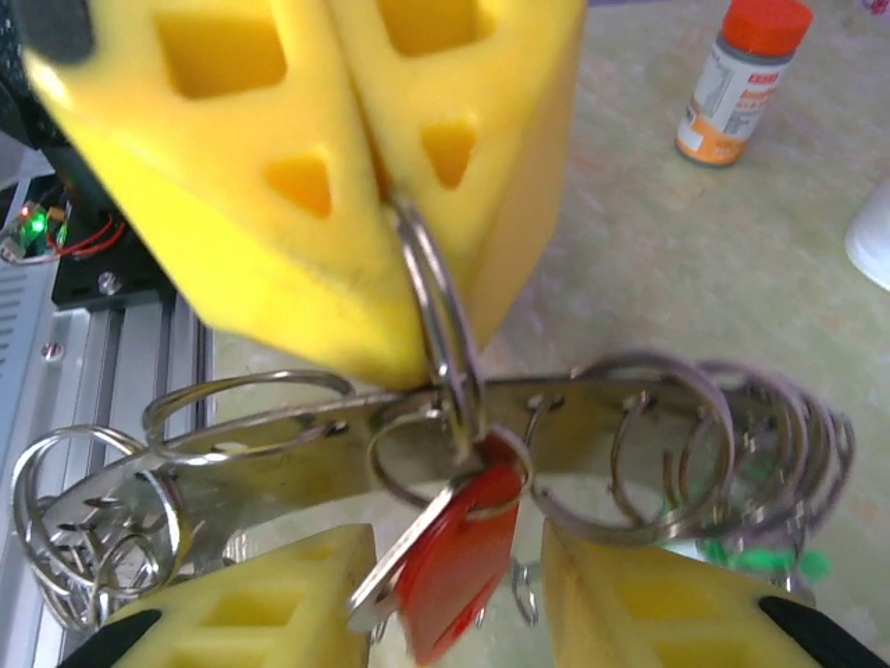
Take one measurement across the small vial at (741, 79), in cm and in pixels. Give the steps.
True size ≈ 5.0 cm
Opposite edges: (706, 61), (771, 94)
Size in the image = √((771 − 706)² + (94 − 61)²) = 73 px
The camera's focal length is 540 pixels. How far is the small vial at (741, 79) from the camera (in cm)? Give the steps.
Depth = focal length × true size ÷ size in the image = 540 × 5.0 ÷ 73 = 37.0 cm
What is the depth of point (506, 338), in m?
0.325
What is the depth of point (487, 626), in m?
0.235
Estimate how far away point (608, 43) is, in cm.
54.1
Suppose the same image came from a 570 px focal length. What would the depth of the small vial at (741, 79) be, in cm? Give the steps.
Depth = focal length × true size ÷ size in the image = 570 × 5.0 ÷ 73 = 39.0 cm
